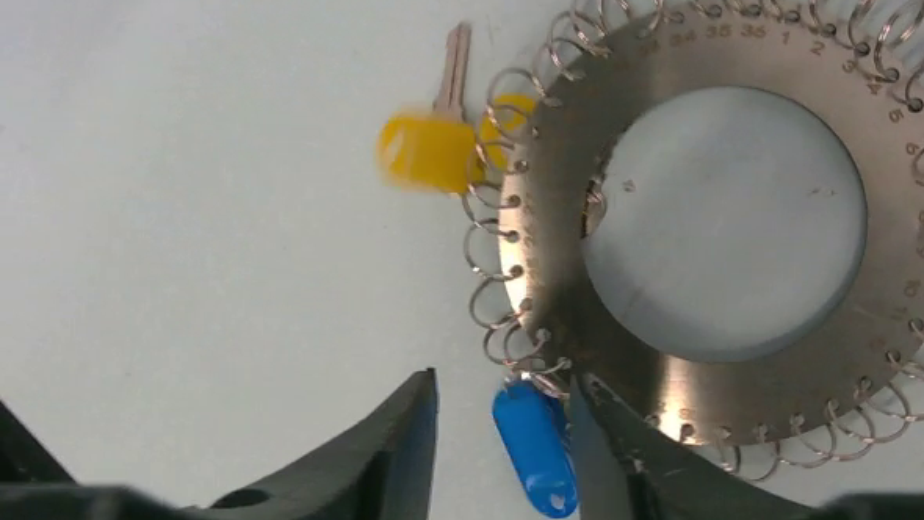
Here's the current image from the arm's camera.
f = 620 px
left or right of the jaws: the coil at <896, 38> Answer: To center on the coil at <896, 38>, the arm must translate right.
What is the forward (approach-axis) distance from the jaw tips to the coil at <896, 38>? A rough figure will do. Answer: The forward offset of the coil at <896, 38> from the gripper's fingertips along the gripper's axis is 0.10 meters.
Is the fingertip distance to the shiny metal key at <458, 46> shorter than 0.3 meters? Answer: Yes.
